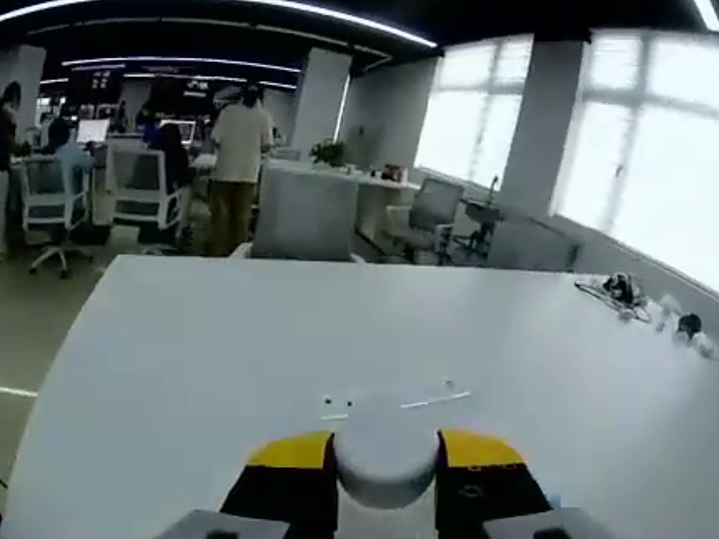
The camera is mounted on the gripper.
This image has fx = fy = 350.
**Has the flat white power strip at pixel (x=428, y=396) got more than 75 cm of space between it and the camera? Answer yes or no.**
No

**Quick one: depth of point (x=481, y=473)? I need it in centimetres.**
7.8

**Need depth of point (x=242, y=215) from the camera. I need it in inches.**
104.5

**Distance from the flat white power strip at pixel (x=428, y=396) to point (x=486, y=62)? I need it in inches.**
155.5

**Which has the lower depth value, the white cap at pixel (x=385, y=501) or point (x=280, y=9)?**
white cap at pixel (x=385, y=501)

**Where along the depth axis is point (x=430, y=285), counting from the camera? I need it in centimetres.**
105.1

